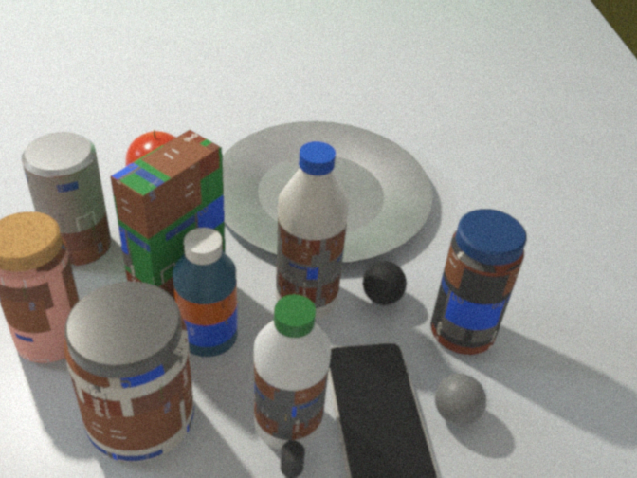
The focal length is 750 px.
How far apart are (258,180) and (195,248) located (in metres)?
0.261

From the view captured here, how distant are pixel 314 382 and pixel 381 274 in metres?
0.177

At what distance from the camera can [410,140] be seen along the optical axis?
3.055 ft

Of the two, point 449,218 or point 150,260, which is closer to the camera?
point 150,260

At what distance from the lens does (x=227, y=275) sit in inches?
24.40

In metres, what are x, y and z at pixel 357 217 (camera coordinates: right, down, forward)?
(0.043, -0.023, 0.813)

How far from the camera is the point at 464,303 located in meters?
0.640

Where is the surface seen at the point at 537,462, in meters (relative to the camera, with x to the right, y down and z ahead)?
(0.179, 0.182, 0.613)

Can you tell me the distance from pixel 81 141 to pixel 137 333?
0.796ft

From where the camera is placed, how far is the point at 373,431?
615 mm

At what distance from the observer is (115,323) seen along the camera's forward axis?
0.532 m

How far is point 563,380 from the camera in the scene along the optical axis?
2.214 ft

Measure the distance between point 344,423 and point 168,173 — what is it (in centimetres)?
25.1

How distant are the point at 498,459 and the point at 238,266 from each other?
30.9 centimetres

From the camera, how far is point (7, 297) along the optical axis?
1.940ft

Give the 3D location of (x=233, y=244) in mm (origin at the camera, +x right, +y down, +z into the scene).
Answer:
(-88, 5, 777)

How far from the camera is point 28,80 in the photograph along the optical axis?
0.980 metres

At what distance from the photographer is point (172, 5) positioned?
115.7 cm

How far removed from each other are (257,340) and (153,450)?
4.83 inches
